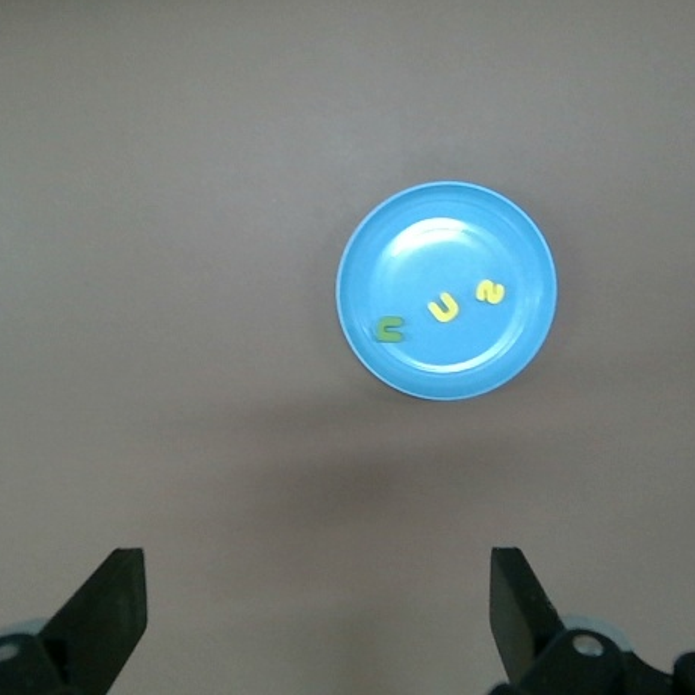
Prompt: Looking at this photo, what's the depth of the blue plate at (447, 275)?
Response: 54.3 centimetres

Prompt: Width of the blue plate at (447, 275) greater than 14 centimetres? Answer yes or no.
Response: Yes

